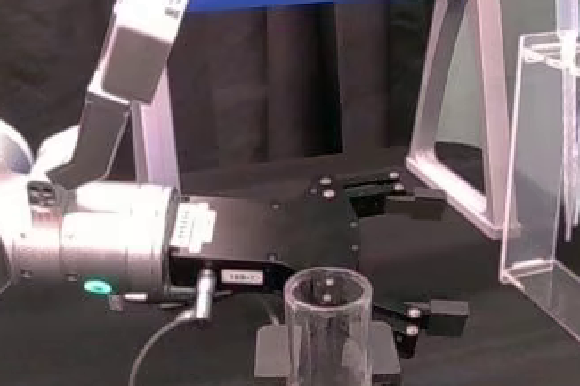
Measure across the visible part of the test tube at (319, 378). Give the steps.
Real span ~ 1.7 cm
Edges: (289, 379), (371, 378)
Span in pixels = sqrt((371 - 289)**2 + (379 - 378)**2) = 82 px
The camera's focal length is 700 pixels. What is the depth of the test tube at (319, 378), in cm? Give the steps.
Depth = focal length * real span / span in pixels = 700 * 1.7 / 82 = 14.5 cm
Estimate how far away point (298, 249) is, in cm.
35.7
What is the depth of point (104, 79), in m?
0.287
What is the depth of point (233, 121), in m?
1.194
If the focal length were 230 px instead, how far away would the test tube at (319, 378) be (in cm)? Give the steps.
Depth = focal length * real span / span in pixels = 230 * 1.7 / 82 = 4.8 cm
